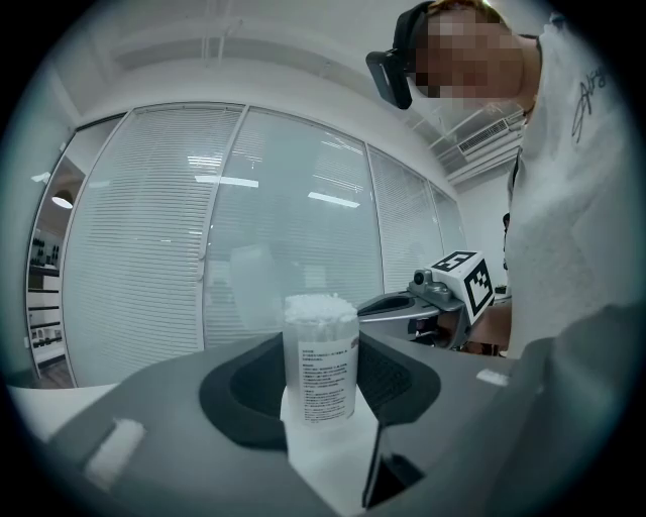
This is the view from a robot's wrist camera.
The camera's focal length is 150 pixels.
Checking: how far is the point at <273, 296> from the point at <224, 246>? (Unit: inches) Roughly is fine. ~13 in.
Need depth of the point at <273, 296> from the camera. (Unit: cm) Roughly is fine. ~71 cm.
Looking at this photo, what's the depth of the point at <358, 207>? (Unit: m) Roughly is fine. ~1.02 m.
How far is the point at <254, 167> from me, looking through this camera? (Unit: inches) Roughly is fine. ~30 in.
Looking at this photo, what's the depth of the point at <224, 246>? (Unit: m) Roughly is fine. ~0.65 m.
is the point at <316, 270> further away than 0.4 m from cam Yes.
